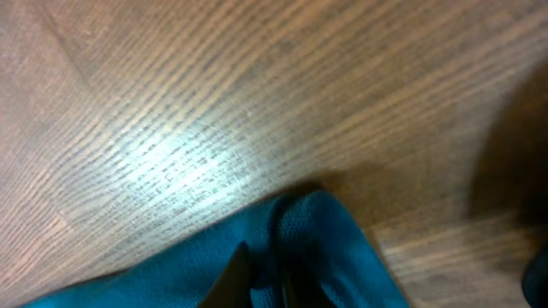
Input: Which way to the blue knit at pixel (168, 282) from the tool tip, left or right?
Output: Left, that's it.
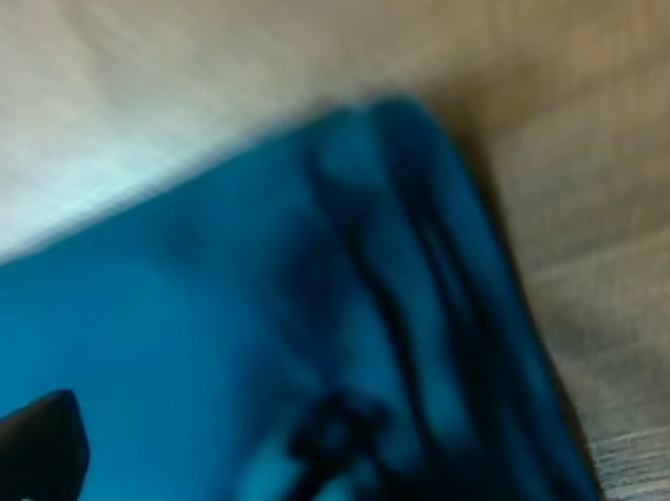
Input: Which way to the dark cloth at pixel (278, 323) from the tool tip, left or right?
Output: Left, that's it.
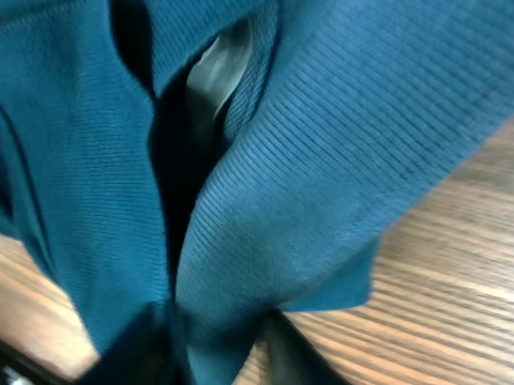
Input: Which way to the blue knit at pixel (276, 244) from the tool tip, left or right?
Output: Right, that's it.
